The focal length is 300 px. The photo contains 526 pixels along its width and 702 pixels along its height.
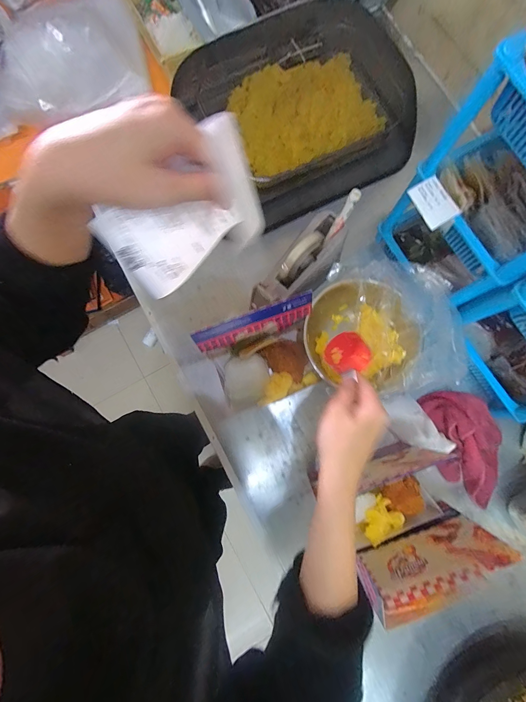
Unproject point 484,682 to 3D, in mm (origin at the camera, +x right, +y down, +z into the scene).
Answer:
(310, 463, 413)

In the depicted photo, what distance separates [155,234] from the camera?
0.779 ft

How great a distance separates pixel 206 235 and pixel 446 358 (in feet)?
1.219

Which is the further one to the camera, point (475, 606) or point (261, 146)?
point (261, 146)

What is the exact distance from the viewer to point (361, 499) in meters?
0.456

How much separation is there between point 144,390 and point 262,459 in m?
0.904

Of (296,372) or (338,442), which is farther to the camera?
(296,372)

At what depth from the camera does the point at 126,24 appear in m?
0.664

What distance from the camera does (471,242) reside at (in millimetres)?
392

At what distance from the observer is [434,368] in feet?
1.444

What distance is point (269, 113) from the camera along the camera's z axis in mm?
587

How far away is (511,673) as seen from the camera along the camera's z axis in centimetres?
41.1

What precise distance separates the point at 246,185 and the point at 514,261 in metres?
0.336

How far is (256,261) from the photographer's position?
1.911 ft

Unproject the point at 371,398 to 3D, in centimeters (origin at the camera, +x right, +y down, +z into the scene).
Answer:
(11.3, 5.0, 30.9)

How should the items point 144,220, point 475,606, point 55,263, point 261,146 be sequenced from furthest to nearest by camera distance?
point 261,146 > point 475,606 > point 55,263 > point 144,220

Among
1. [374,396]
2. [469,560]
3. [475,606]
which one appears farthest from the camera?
[475,606]

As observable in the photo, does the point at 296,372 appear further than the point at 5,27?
No

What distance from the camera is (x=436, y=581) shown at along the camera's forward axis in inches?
13.85

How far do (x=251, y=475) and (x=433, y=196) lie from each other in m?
0.502

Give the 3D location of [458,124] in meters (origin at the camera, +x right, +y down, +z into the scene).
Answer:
(0.218, -0.253, 0.330)

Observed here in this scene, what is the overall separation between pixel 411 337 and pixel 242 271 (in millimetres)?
329

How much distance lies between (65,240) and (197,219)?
10.8cm
